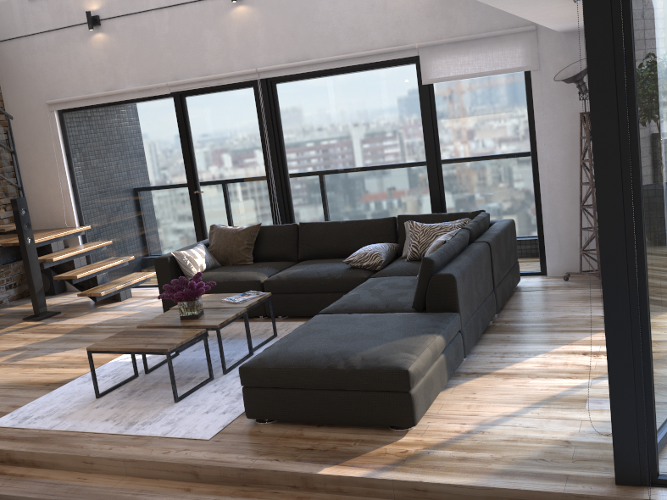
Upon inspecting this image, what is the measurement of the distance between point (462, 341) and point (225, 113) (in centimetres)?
404

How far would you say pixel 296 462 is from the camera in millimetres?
3663

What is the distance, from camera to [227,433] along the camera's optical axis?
13.5ft

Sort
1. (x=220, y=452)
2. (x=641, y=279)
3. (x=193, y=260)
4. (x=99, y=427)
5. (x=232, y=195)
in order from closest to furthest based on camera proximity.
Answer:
(x=641, y=279) → (x=220, y=452) → (x=99, y=427) → (x=193, y=260) → (x=232, y=195)

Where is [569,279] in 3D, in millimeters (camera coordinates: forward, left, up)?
(6372, -2025, -251)

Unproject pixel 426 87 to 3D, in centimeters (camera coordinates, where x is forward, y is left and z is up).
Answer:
(669, -84, 145)

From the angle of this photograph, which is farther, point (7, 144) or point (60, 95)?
point (60, 95)

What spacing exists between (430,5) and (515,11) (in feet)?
8.59

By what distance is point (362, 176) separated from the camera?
23.5 feet

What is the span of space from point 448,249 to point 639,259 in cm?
213

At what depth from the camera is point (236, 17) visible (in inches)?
285

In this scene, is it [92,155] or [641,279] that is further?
[92,155]

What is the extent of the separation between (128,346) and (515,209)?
3.57 m

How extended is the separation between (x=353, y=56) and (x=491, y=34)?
126cm

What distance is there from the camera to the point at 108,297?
317 inches

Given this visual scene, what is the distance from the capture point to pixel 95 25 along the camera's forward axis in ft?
25.8

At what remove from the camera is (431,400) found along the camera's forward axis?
4.02m

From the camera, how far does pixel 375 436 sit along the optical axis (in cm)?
383

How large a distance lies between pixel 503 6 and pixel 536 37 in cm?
267

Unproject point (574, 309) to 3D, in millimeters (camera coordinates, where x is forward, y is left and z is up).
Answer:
(5490, -1782, -443)

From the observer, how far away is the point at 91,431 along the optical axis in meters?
4.41

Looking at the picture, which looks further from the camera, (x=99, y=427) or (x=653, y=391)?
(x=99, y=427)

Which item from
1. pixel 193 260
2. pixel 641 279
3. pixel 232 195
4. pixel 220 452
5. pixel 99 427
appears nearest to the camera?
pixel 641 279
